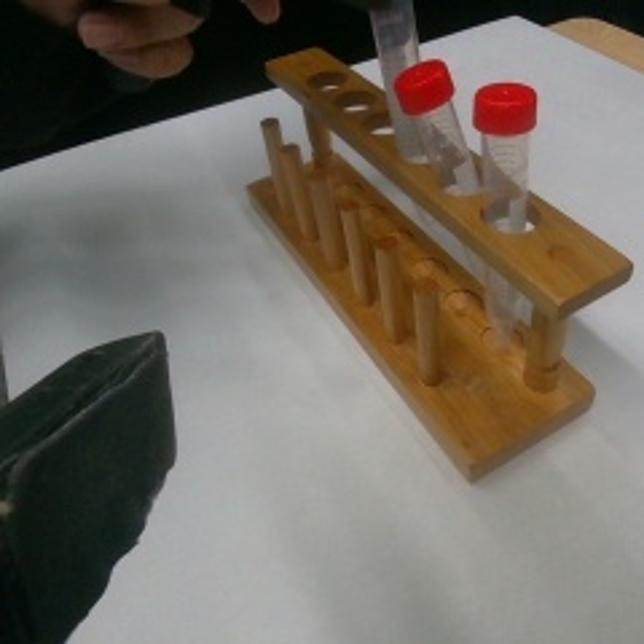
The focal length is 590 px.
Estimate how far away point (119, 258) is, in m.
0.356
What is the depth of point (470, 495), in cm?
23.6
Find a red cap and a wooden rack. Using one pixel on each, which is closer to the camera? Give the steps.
Red cap: pixel (505, 100), depth ~ 18.8 cm
Wooden rack: pixel (495, 393), depth ~ 25.1 cm
Compare the depths: 18.8 < 25.1
Closer: red cap
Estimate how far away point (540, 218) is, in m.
0.220
